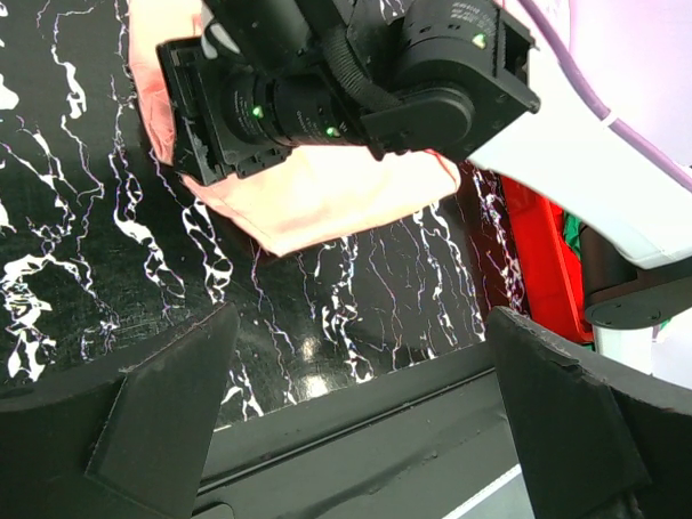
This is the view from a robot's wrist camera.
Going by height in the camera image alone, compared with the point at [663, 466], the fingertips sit higher.
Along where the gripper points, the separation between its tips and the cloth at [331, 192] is 11.8 inches.
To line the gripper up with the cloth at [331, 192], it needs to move 1.5 inches to the left.
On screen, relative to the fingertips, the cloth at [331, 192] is higher.
